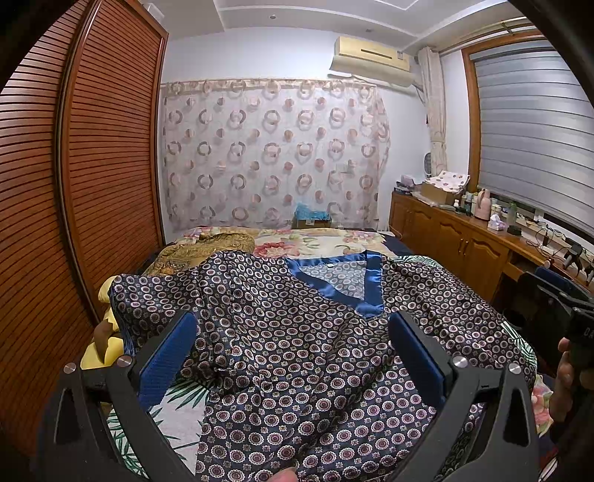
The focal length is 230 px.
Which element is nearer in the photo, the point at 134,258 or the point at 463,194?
the point at 134,258

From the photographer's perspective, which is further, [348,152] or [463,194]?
[348,152]

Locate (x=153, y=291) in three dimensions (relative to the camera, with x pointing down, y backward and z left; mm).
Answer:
(68, -315, 219)

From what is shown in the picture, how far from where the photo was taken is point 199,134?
1.913 meters

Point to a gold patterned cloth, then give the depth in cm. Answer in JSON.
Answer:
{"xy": [208, 247], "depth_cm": 45.6}

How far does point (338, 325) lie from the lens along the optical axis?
0.340 meters

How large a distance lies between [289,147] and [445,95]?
180.3 cm

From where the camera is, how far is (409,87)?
1.840 meters

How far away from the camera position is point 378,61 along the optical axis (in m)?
1.598

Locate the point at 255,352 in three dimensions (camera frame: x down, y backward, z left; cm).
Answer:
(13.7, -28.0, 4.6)

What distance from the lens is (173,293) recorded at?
317mm

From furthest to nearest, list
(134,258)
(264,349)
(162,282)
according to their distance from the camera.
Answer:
(134,258), (162,282), (264,349)

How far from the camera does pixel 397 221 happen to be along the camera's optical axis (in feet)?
7.425

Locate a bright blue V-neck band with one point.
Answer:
(371, 293)

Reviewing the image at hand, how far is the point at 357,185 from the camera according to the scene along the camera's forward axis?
7.292ft

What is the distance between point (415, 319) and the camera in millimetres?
336

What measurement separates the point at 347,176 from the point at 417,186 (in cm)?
71.7

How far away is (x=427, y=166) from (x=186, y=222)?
8.852 feet

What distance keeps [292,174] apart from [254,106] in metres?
0.788
